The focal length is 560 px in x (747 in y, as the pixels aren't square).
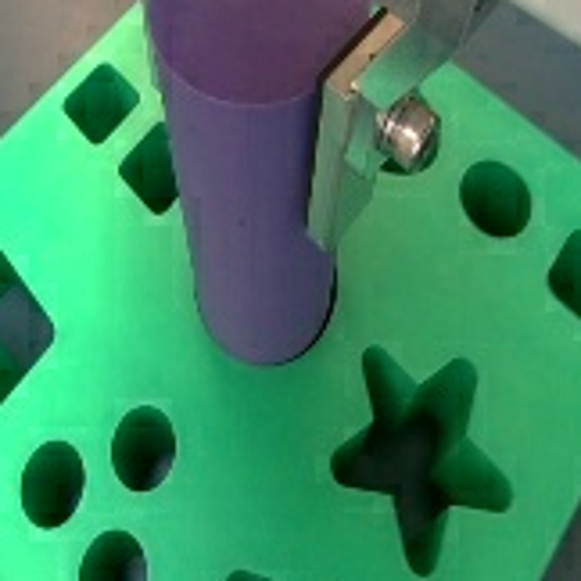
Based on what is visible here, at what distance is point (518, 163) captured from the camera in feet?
0.755

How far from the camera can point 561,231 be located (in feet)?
0.725

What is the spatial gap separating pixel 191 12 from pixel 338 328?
0.352 ft

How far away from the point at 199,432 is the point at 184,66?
0.338ft

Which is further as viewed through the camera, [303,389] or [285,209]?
[303,389]

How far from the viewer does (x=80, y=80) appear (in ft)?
0.780

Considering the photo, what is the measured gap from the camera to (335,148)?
12.0 cm

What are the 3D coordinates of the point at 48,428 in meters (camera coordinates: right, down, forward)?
(-0.084, 0.036, 0.187)

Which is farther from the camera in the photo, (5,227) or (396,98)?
(5,227)

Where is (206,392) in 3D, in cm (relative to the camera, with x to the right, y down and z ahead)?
(-2.9, 2.7, 19.4)

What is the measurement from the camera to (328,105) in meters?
0.115

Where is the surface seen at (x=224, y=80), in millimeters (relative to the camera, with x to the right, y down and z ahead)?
(-14, -33, 115)

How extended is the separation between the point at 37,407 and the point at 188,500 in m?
0.059

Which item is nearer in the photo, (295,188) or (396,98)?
(396,98)

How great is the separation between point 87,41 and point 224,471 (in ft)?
0.732

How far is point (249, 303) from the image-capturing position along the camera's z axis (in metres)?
0.167

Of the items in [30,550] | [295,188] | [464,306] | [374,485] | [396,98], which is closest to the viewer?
[396,98]

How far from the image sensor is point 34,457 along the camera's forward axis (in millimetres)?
184

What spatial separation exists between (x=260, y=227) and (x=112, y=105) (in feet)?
0.493

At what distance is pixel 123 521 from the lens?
0.584 feet

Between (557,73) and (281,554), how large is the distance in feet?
0.808

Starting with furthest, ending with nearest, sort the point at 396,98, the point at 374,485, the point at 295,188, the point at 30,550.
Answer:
the point at 374,485
the point at 30,550
the point at 295,188
the point at 396,98

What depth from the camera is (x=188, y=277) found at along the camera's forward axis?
20.8cm
